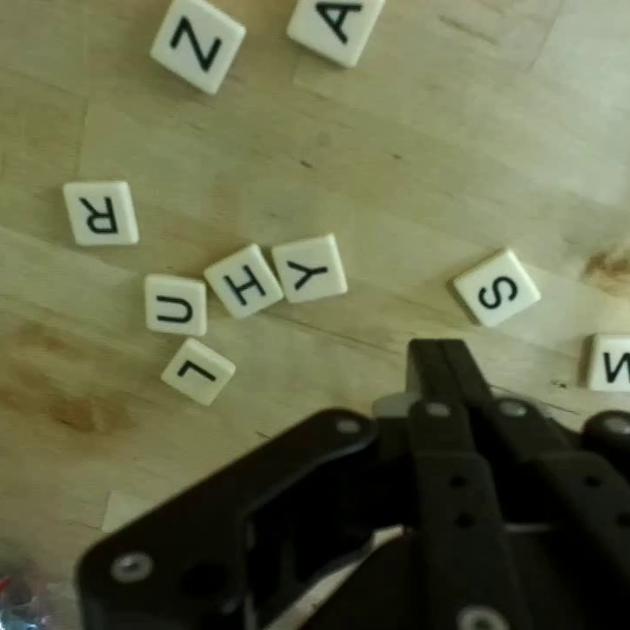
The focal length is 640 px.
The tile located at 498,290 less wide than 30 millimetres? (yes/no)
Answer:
Yes
